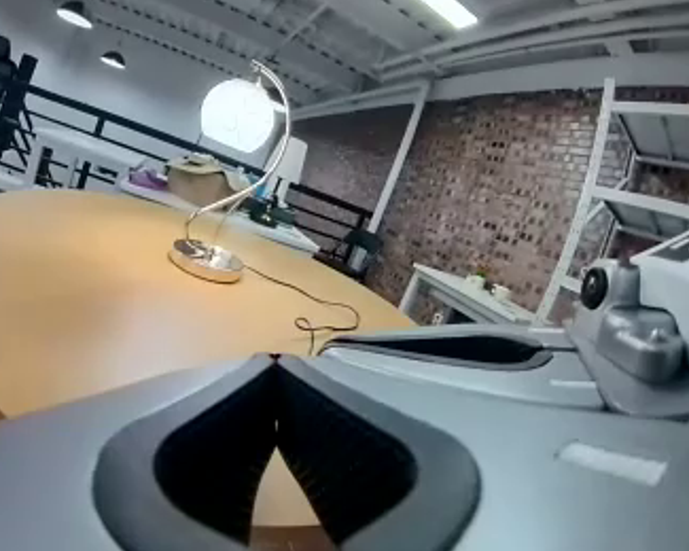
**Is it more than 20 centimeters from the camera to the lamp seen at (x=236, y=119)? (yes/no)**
yes

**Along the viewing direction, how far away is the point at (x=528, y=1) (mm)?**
1816 millimeters

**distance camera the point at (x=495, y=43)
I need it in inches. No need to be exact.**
87 inches

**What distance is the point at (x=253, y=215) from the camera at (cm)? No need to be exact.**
128 centimeters

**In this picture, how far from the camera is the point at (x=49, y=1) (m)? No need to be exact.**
2.34 meters

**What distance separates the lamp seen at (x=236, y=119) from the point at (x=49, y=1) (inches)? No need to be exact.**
235 inches

